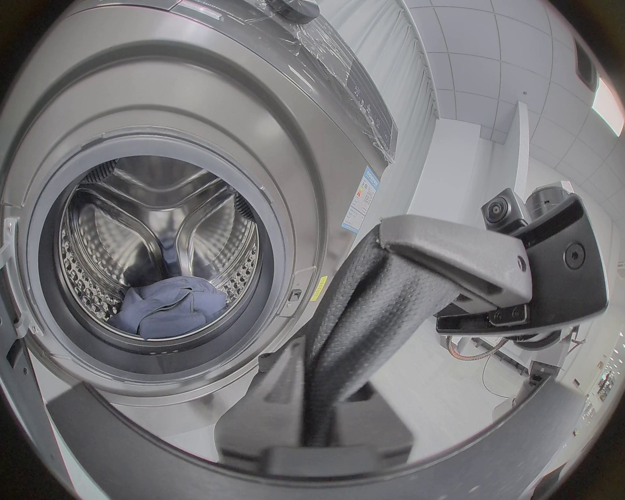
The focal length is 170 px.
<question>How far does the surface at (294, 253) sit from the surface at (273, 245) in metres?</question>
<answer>0.05 m</answer>
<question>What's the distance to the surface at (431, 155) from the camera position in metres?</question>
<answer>1.93 m</answer>
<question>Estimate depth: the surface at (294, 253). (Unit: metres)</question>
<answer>0.24 m</answer>
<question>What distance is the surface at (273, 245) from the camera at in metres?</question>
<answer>0.20 m</answer>
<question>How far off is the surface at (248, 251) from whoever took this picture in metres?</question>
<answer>0.50 m</answer>
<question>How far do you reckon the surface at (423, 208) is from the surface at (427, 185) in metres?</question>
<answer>0.34 m</answer>
